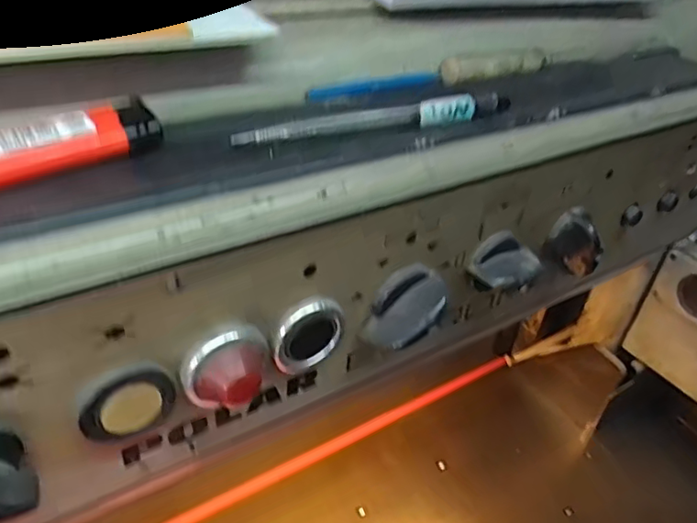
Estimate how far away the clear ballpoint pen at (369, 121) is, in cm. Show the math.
Opposite edges: (230, 144), (509, 100)
Actual size across the view ≈ 12.4 cm
Size in pixels = √((509 - 230)² + (144 - 100)²) = 282 px
Focal length ≈ 600 px
Depth = focal length × actual size / size in pixels = 600 × 12.4 / 282 = 26.4 cm
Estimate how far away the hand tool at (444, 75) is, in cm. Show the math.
Opposite edges: (306, 96), (546, 54)
Actual size across the view ≈ 12.8 cm
Size in pixels = √((546 - 306)² + (96 - 54)²) = 244 px
Depth = focal length × actual size / size in pixels = 600 × 12.8 / 244 = 31.5 cm
